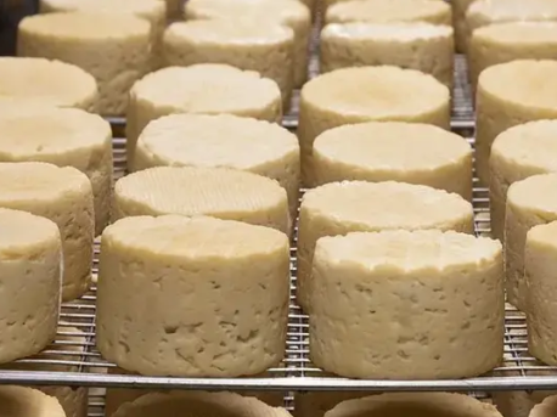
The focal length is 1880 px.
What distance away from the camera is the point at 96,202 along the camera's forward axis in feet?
8.51

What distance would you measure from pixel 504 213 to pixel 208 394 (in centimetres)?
55

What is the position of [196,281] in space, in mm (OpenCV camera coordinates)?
(-87, 78, 2009)

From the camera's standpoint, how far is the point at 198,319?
79.1 inches

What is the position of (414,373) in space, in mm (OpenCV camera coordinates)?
(145, 177, 1998)

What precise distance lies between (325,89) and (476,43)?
39 cm

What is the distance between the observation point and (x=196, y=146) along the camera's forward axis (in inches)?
103

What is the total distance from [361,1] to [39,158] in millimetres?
1100

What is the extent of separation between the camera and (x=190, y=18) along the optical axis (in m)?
3.39

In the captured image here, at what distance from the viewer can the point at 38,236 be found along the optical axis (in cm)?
209

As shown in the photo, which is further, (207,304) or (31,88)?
(31,88)

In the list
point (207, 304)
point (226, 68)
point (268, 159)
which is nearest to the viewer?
point (207, 304)

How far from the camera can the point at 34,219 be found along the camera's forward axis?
2.16 meters

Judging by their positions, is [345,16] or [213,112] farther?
[345,16]

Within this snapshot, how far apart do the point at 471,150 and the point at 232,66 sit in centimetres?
58

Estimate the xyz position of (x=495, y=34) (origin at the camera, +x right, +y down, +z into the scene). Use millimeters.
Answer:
(374, -300, 3222)

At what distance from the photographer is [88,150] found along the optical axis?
2.56 m

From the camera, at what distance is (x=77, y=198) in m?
2.34

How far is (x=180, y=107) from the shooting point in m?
2.83

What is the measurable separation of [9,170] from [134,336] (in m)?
0.45

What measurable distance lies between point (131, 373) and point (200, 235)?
17cm

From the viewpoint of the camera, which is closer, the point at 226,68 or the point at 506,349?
the point at 506,349

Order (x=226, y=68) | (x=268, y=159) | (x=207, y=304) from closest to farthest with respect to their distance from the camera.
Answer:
(x=207, y=304) < (x=268, y=159) < (x=226, y=68)
